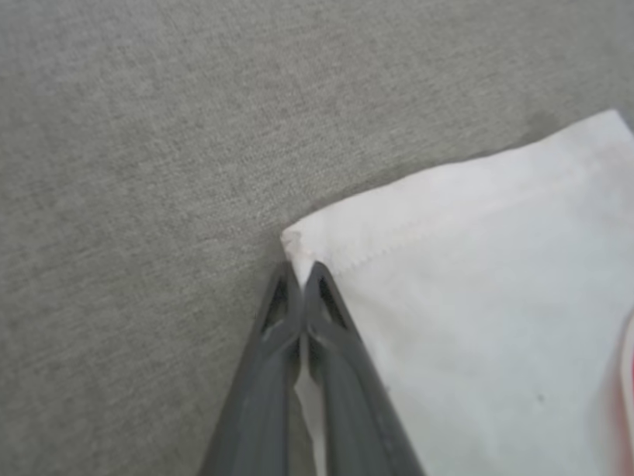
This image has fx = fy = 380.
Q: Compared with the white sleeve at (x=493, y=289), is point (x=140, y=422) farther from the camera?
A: Nope.
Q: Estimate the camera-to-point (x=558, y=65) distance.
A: 0.149 m.
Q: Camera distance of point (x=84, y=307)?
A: 0.091 m.
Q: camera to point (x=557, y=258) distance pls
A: 0.129 m.
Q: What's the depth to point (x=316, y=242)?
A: 0.106 m.
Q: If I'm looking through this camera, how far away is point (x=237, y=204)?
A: 0.105 m.
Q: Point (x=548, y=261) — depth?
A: 0.128 m.
